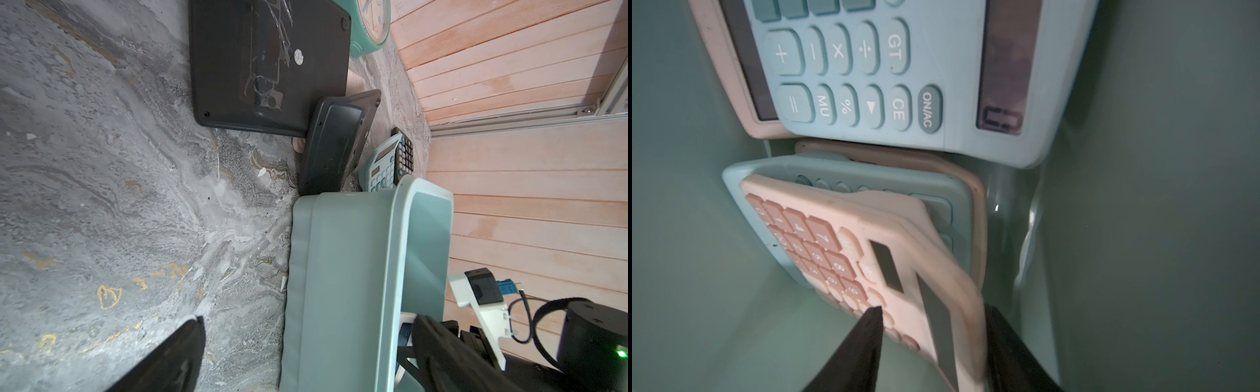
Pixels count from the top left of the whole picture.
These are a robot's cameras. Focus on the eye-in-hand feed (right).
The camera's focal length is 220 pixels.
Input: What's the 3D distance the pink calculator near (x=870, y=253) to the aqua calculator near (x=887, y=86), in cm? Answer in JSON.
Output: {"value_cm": 6.5}
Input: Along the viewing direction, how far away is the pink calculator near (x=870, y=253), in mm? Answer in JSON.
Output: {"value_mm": 88}
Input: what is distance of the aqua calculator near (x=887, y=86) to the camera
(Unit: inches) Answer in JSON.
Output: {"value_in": 3.6}
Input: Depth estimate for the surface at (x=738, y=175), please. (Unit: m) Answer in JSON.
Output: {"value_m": 0.123}
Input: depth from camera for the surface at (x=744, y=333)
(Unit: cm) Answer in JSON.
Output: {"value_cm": 15.4}
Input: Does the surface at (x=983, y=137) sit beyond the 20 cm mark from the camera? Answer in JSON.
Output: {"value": false}
